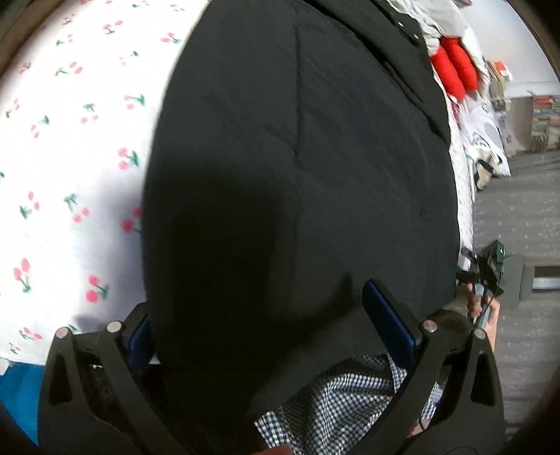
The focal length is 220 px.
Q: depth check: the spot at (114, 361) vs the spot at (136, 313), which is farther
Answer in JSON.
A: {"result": "spot at (136, 313)"}
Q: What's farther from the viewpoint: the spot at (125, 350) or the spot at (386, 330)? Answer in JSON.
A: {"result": "spot at (386, 330)"}
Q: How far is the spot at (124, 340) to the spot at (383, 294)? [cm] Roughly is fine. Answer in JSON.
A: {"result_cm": 11}
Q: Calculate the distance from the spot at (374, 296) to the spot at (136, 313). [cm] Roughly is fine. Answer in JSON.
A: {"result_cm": 10}
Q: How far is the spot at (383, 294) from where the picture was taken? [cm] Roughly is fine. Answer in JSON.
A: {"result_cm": 8}
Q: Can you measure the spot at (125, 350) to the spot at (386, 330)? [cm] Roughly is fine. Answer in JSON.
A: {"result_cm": 10}
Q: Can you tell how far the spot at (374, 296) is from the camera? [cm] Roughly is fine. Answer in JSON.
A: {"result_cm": 9}
